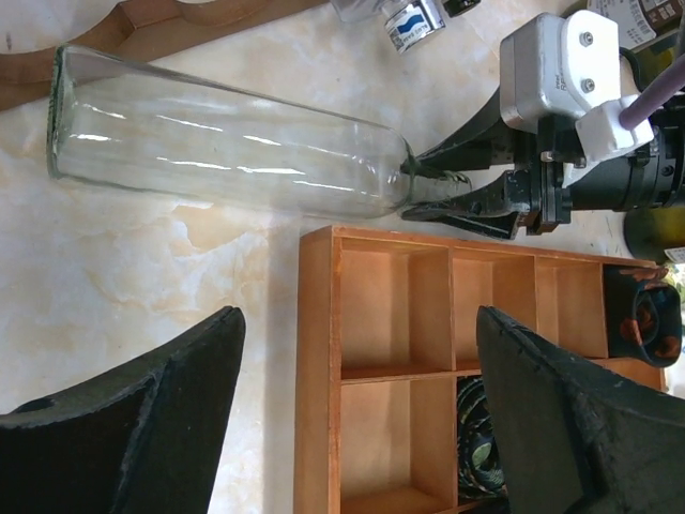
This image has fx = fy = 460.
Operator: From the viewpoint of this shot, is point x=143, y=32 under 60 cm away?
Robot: yes
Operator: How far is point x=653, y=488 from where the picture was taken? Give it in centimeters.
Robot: 5.9 cm
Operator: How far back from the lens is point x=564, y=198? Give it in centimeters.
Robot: 23.6 cm
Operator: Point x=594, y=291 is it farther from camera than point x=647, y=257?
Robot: no
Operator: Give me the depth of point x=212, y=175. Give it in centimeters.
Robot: 26.9 cm
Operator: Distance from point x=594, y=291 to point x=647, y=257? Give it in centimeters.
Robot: 14.4 cm
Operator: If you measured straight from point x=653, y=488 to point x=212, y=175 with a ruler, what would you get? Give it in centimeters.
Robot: 25.2 cm
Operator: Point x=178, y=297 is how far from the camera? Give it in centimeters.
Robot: 26.7 cm
